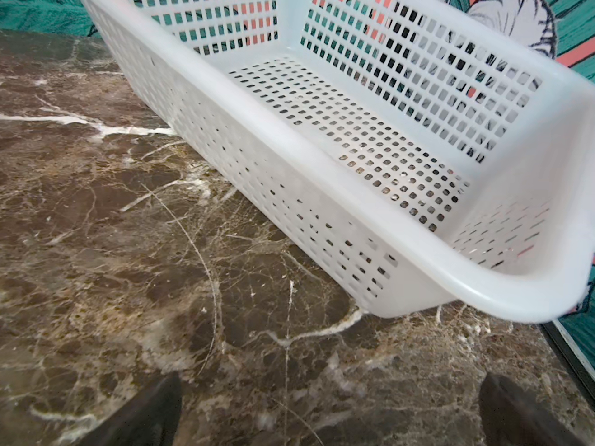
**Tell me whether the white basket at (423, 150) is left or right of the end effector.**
right

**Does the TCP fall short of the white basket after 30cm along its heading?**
no

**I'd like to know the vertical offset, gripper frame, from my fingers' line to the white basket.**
0.4cm up

